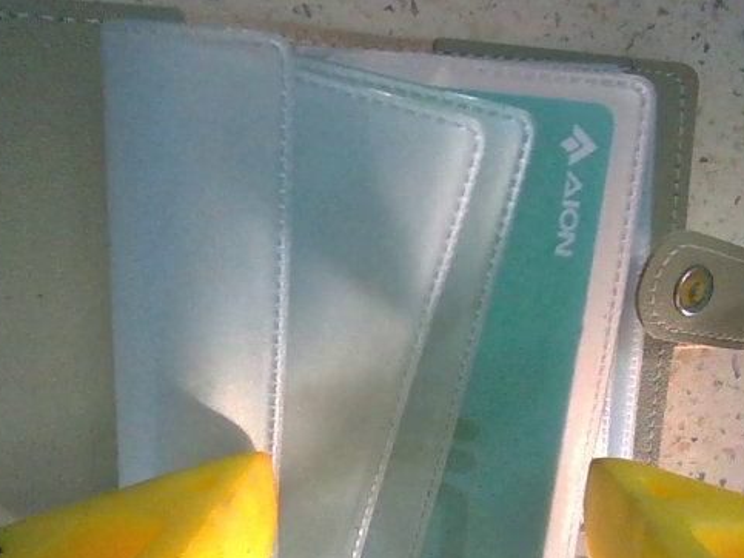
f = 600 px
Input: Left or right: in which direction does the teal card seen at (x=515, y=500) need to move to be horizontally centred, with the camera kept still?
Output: left
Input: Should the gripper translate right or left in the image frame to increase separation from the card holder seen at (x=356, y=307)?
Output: right
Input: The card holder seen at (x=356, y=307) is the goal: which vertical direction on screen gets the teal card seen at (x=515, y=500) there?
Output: up
